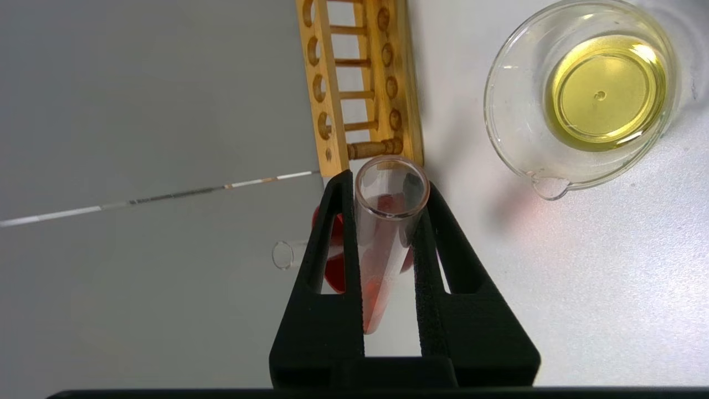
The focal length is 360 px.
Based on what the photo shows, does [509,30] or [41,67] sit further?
[41,67]

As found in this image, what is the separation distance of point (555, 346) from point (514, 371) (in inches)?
8.46

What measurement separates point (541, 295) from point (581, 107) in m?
0.12

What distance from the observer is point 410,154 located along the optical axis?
317 millimetres

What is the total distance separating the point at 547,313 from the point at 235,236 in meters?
0.36

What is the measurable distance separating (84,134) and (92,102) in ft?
0.12

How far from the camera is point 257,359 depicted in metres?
0.49

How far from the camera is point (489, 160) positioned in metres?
0.26

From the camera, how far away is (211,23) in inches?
16.81

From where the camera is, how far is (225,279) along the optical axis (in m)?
0.46

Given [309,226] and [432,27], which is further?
[309,226]

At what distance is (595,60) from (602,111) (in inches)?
1.06

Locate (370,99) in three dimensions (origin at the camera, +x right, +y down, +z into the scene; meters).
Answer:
(0.019, -0.095, 0.348)

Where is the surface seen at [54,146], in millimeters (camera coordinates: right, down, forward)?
(-303, -51, 361)

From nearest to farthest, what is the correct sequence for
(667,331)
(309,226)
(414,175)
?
(414,175) < (667,331) < (309,226)

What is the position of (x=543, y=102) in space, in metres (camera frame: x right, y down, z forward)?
(0.116, -0.057, 0.214)

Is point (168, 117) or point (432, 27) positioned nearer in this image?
point (432, 27)

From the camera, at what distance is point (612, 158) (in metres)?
0.19

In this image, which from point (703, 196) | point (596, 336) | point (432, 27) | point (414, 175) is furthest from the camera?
point (432, 27)

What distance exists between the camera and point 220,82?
0.44 meters

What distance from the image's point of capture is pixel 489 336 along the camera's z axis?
7.0 centimetres

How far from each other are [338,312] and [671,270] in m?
0.19

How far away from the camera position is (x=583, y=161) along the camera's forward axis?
19.9 cm
